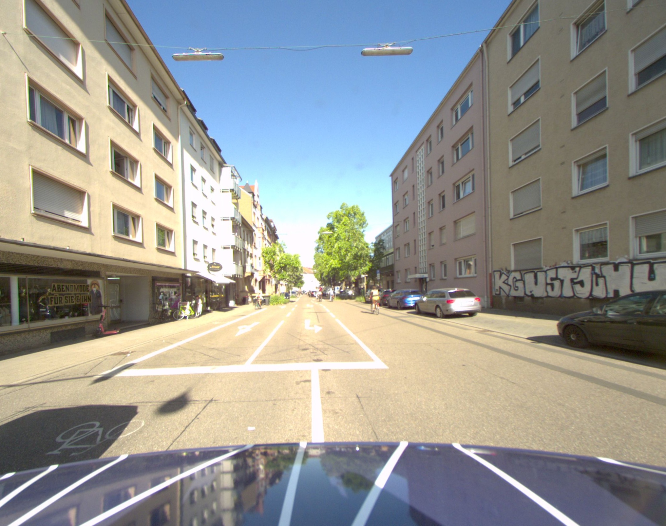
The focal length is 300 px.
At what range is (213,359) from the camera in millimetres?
7176

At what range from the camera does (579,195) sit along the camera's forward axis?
528 inches

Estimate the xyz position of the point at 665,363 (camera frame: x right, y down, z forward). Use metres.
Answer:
(6.16, 1.92, 6.09)

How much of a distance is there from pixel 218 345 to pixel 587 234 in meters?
14.7

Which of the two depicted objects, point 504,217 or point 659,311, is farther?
point 504,217

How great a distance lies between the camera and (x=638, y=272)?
10905mm

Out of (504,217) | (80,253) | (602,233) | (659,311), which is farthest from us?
(504,217)

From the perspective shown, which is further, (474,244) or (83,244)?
(474,244)

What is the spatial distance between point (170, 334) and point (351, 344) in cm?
810

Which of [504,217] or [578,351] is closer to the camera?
[578,351]

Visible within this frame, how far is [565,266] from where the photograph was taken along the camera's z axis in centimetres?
1366

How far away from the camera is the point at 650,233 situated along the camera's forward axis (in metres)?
10.7

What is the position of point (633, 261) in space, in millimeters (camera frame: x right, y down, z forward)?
(9938, 34, 11142)

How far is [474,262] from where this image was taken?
68.7ft

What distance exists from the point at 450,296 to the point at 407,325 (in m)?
2.89

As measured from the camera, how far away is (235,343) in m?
9.58

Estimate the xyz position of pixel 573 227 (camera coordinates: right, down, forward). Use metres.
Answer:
(9.61, -1.33, 13.40)

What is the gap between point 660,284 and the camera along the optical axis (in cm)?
1022

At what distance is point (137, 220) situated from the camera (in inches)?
559

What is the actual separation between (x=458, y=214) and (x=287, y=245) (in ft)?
75.3

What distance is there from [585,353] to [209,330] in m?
13.0

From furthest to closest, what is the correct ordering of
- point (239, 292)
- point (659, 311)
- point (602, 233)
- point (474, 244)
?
point (239, 292), point (474, 244), point (602, 233), point (659, 311)

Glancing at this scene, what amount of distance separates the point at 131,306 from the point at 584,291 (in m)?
20.3
